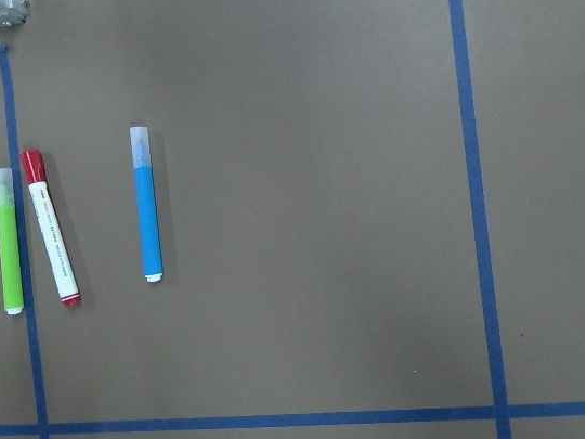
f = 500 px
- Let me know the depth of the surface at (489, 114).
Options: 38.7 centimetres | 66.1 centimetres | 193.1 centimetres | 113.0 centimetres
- 38.7 centimetres
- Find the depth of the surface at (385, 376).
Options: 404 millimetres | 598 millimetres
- 404 millimetres
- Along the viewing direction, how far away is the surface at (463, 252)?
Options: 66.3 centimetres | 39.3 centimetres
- 39.3 centimetres
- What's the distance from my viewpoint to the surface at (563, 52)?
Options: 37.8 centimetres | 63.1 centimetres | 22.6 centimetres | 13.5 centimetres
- 37.8 centimetres
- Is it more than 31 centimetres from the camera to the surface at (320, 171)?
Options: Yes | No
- Yes
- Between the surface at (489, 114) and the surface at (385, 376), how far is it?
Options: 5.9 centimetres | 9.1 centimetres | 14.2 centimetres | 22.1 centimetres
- 22.1 centimetres
